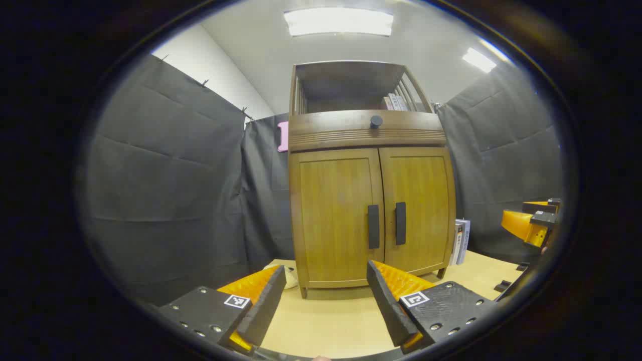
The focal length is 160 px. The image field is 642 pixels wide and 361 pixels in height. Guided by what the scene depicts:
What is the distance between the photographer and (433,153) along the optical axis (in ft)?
0.963

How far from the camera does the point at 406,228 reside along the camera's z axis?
0.285 meters

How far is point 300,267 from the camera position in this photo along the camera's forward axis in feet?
0.960

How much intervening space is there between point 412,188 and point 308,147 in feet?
0.769

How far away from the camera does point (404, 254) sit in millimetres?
279

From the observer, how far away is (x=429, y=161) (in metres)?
0.293

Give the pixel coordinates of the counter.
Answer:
[321, 321]

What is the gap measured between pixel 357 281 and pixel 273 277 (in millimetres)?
277

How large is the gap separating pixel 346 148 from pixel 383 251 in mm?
257

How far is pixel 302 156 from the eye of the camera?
1.015 feet

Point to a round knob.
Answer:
[376, 121]

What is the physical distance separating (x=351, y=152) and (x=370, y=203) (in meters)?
0.122

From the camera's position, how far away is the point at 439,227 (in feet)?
0.911

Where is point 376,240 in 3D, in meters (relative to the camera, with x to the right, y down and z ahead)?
(0.113, 0.128, 0.282)

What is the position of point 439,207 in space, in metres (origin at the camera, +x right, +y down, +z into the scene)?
(0.267, 0.062, 0.282)

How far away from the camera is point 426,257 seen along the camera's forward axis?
0.273 meters
